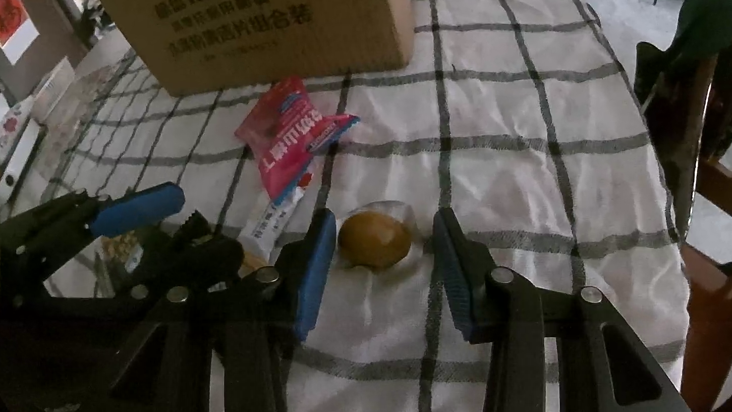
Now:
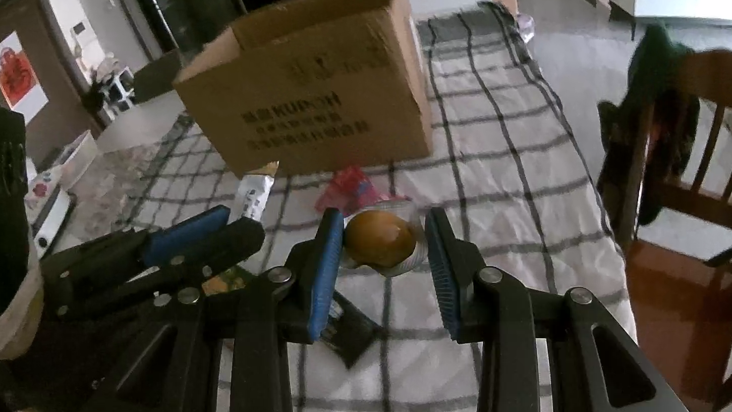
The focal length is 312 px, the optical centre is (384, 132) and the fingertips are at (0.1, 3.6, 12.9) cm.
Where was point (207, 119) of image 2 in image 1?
[124, 19]
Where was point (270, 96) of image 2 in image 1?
out of view
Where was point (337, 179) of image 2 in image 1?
[269, 93]
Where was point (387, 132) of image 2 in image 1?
[338, 24]
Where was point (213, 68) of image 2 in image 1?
out of view
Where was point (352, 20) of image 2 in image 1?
out of view
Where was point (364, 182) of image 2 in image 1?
[296, 93]
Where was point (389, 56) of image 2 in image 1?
out of view
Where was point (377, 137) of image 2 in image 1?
[325, 33]
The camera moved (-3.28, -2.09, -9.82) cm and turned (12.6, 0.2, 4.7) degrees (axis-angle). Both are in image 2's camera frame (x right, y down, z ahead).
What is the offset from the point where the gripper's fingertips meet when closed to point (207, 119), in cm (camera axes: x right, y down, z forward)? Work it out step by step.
Match in image 1: (124, 19)
Lens distortion: too large to triangulate
Estimated depth ≈ 28.3 cm
Right of the camera ≈ -18.2 cm
Down from the camera ≈ -1.3 cm
Offset = (right, down, depth) - fingertips = (-18.2, -1.3, 28.3) - (0.1, 3.6, 12.9) = (-18.3, -4.9, 15.4) cm
Between the fingers? no
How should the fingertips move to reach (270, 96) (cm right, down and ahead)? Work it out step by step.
Match in image 1: out of view, so can't triangulate
Estimated depth ≈ 25.7 cm
Right of the camera ≈ -9.9 cm
Down from the camera ≈ -3.1 cm
Offset = (right, down, depth) - fingertips = (-9.9, -3.1, 25.7) - (0.1, 3.6, 12.9) = (-10.0, -6.7, 12.8) cm
Between the fingers? no
